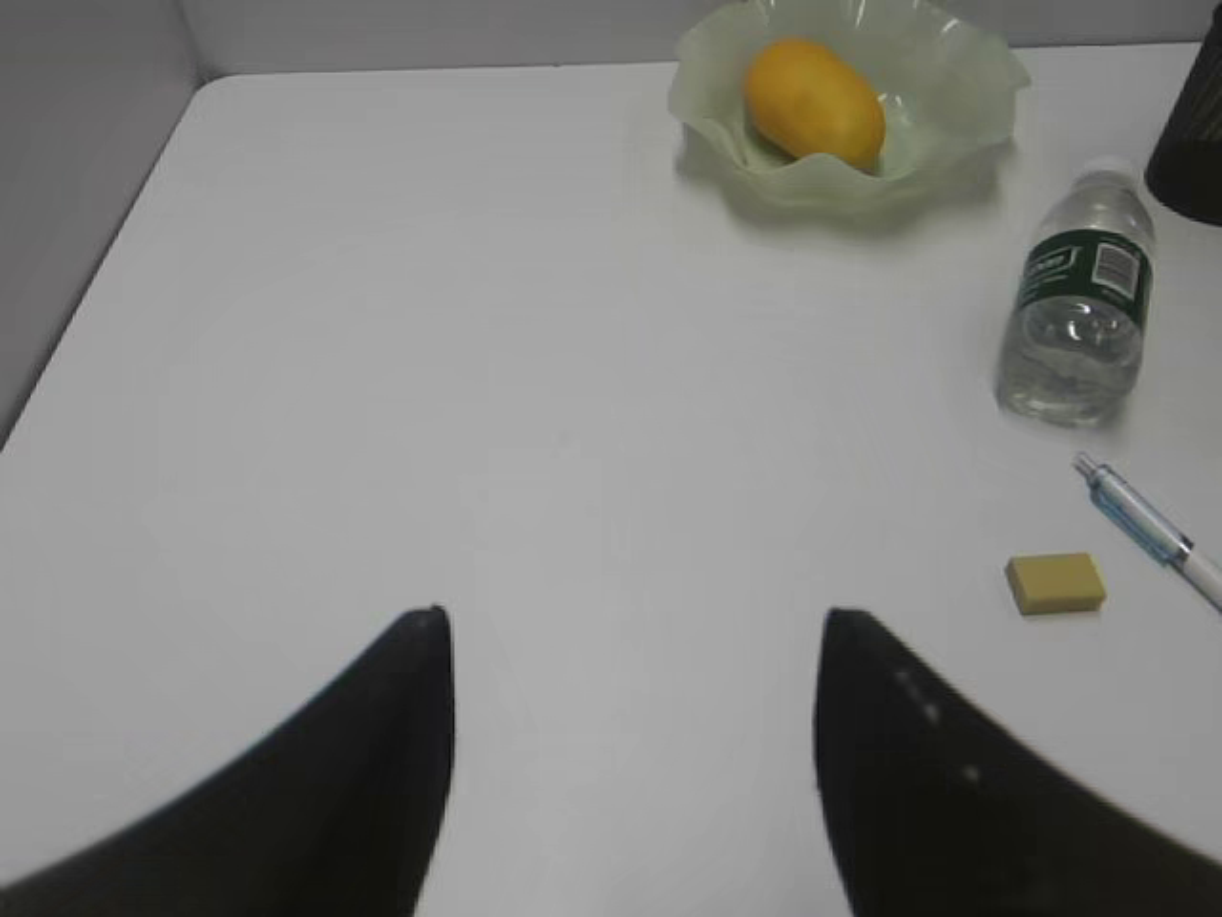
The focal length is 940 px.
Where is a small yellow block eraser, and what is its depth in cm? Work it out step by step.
Location: (1051, 583)
Opposite edges: (1054, 554), (1057, 611)
Span in pixels = sqrt((1057 - 1054)^2 + (611 - 554)^2) = 57 px
Real span ≈ 2.3 cm
Depth = focal length * real span / span in pixels = 940 * 2.3 / 57 = 37.9 cm
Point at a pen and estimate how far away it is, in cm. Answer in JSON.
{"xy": [1114, 495], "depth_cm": 41.2}
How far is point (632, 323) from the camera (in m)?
0.50
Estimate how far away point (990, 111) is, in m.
0.56
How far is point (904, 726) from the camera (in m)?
0.09
